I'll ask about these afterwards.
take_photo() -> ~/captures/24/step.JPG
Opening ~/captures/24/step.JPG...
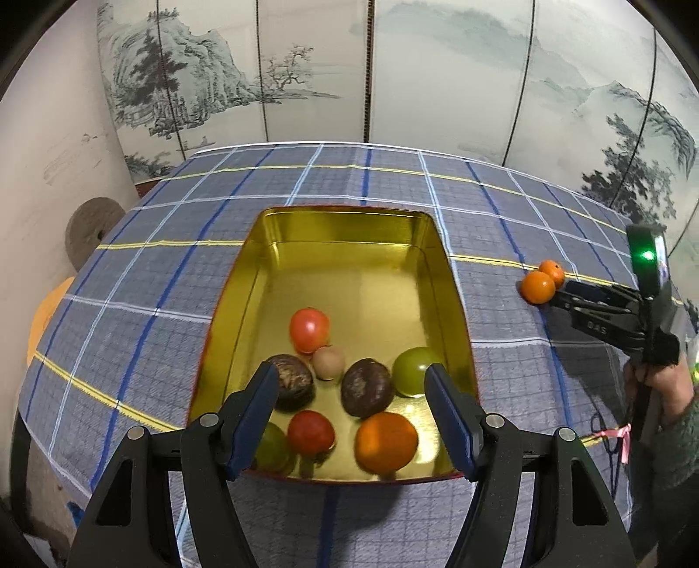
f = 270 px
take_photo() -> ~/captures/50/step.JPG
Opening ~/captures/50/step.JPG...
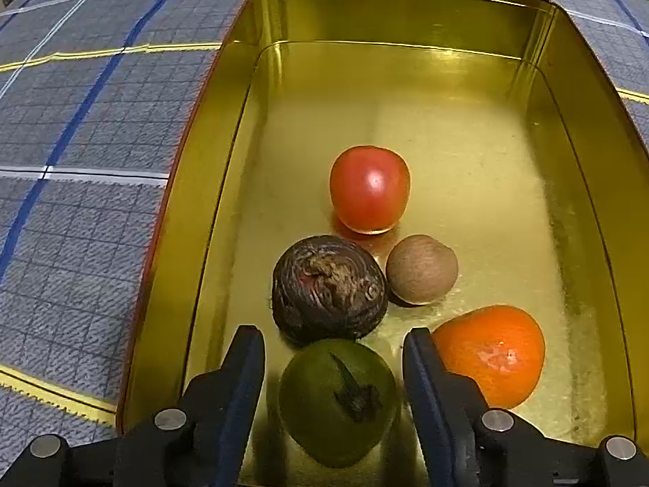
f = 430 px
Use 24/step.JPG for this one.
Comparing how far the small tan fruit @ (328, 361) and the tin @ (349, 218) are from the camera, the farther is the tin.
